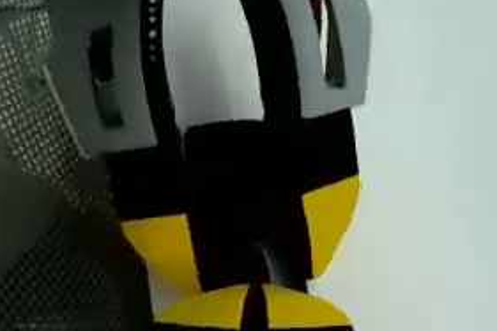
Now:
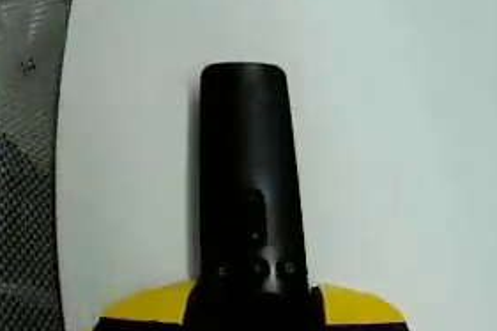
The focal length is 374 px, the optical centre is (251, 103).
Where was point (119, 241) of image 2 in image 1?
hidden
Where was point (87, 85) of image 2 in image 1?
hidden
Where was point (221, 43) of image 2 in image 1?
hidden
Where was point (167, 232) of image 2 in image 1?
hidden
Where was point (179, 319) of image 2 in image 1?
on the gripper
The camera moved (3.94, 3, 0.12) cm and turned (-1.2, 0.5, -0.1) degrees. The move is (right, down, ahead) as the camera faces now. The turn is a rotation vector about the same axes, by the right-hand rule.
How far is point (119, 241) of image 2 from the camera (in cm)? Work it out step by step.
In image 1: hidden, so can't triangulate
Depth by eye ≈ 13.4 cm
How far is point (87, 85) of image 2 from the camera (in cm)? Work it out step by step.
In image 1: hidden, so can't triangulate
Depth by eye ≈ 16.8 cm
